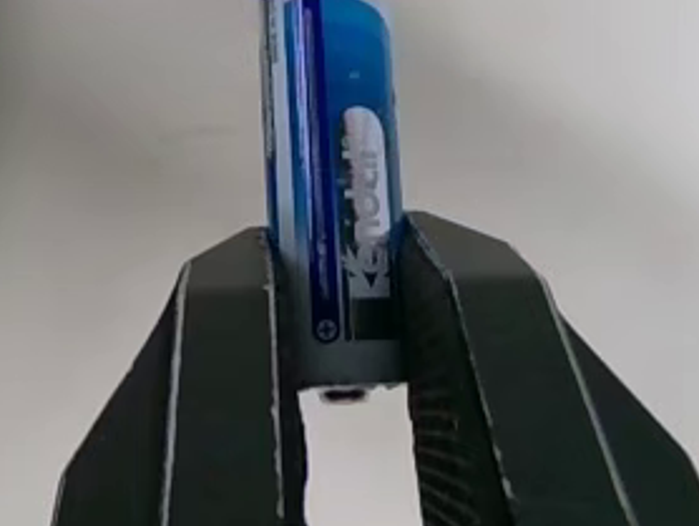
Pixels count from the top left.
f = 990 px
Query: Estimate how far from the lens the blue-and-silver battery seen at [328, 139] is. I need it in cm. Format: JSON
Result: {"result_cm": 9.5}
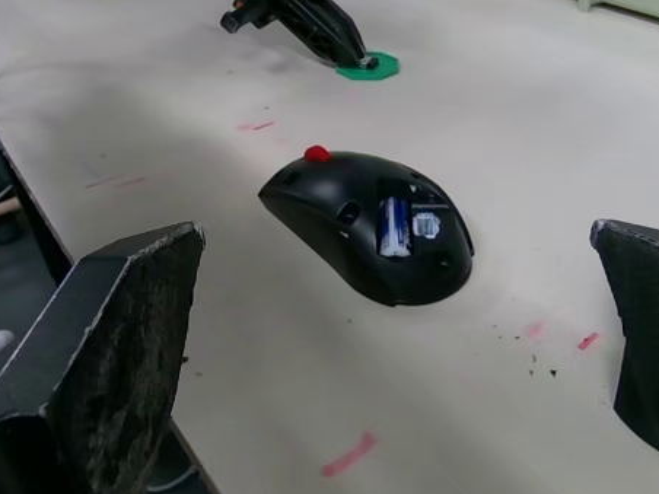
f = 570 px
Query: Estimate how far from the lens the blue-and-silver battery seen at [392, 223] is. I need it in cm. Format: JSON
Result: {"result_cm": 23.3}
